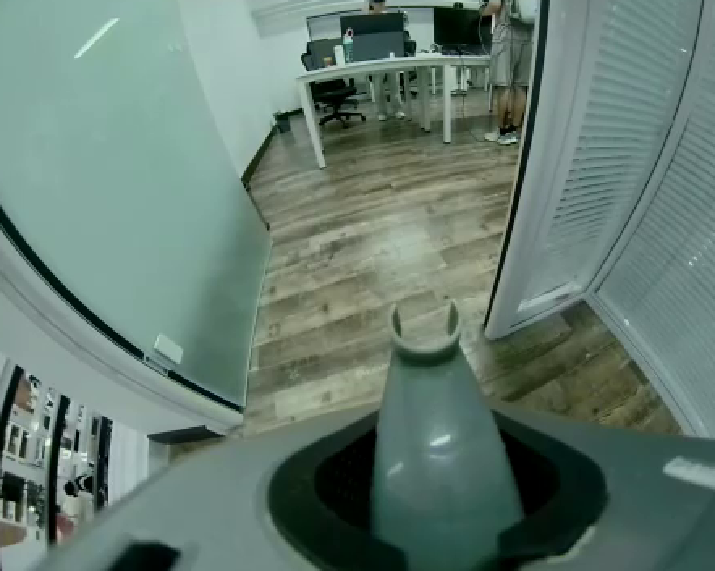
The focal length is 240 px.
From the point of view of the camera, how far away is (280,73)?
3818 millimetres

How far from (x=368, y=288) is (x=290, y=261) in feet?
1.653

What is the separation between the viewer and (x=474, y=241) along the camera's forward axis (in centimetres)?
110.1

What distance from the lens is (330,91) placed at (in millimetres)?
3074

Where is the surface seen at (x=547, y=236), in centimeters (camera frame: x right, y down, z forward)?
(45.3, -12.2, 46.9)

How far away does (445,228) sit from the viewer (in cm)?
121.7

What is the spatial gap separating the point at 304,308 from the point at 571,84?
3.623 ft

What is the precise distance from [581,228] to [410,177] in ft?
4.627

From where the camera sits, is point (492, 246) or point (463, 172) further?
point (463, 172)

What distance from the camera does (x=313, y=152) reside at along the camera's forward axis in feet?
8.494

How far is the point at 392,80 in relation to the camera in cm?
289.1

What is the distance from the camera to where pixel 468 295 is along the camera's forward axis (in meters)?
0.914

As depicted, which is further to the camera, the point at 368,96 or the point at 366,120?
the point at 368,96

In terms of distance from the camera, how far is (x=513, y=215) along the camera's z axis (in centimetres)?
44.8

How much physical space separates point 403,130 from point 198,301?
9.229 feet

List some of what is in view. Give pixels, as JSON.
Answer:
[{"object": "grey dustpan handle", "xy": [440, 437]}]

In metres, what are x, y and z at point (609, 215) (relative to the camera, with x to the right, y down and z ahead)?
(0.704, -0.209, 0.449)

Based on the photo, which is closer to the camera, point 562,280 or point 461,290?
point 562,280
